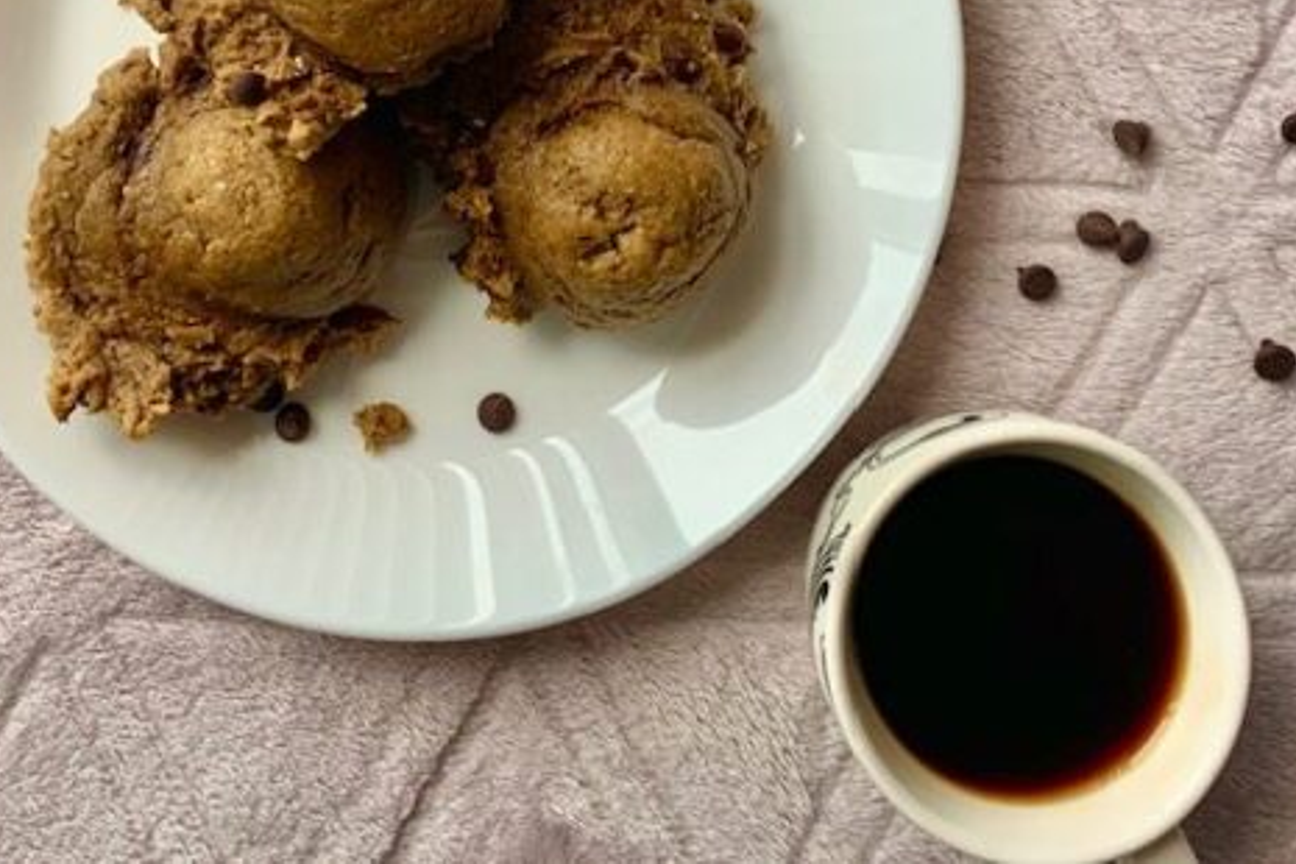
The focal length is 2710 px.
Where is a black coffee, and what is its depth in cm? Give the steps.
Position in the image: (1018, 625)
Edges: (935, 475), (1102, 773)
Apparent size = sqrt((1102 - 935)**2 + (773 - 475)**2) = 342 px
Actual size ~ 6.4 cm
Distance = focal length * actual size / apparent size = 2710 * 6.4 / 342 = 50.7 cm
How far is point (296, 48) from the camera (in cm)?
49.0
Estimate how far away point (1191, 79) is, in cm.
55.3
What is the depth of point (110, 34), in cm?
54.0
